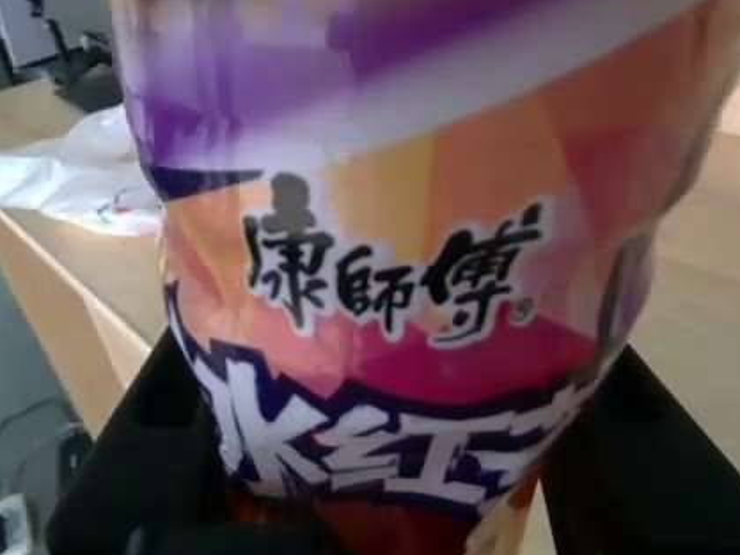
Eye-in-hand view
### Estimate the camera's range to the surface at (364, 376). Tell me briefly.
The scene depth at the surface at (364, 376) is 6.4 cm.

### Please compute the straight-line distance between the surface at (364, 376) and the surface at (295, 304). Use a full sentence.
The straight-line distance between the surface at (364, 376) and the surface at (295, 304) is 1.1 cm.

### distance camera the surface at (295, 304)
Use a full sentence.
The distance between the lens and the surface at (295, 304) is 6.1 cm.

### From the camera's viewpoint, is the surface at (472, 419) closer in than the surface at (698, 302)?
yep

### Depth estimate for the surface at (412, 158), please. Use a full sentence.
From where the picture was taken, the surface at (412, 158) is about 5.2 cm away.

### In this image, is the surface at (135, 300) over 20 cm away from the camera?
yep

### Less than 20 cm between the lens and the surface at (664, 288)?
nope

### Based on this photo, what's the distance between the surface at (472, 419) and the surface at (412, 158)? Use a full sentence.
The segment joining the surface at (472, 419) and the surface at (412, 158) has a length of 3.3 cm.

